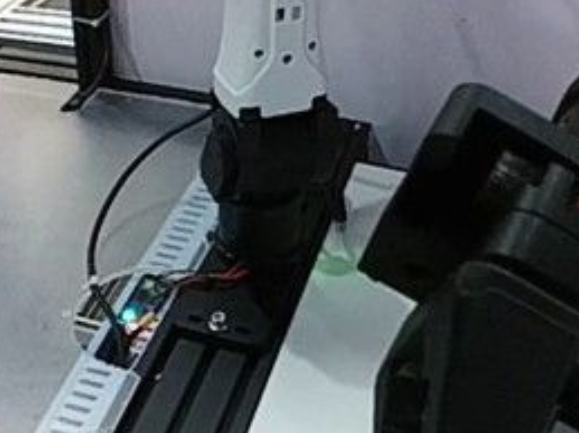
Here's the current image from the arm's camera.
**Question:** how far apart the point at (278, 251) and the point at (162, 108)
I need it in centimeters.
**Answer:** The distance is about 27.6 cm.

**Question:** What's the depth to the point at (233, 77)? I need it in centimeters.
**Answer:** Around 45.9 cm.

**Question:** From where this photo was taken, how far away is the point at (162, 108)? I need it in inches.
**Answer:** The camera is 30.3 in from the point at (162, 108).

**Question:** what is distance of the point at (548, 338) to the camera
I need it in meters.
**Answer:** I'd say 0.104 m.

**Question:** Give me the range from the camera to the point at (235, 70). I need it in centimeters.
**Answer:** It's 45.8 cm away.

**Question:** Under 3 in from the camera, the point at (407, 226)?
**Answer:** No.

